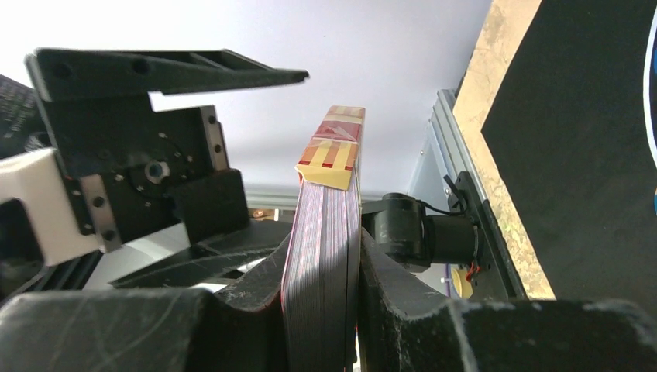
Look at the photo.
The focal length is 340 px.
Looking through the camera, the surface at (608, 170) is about 24 centimetres away.
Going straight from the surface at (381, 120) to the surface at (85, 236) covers 56 centimetres.
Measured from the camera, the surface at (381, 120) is 67 centimetres away.
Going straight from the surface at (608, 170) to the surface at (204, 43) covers 56 centimetres.
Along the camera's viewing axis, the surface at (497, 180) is 40 centimetres out.
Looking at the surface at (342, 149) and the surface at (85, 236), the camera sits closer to the surface at (342, 149).
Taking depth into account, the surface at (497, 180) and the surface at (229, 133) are 51 centimetres apart.
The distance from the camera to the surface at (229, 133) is 69 centimetres.
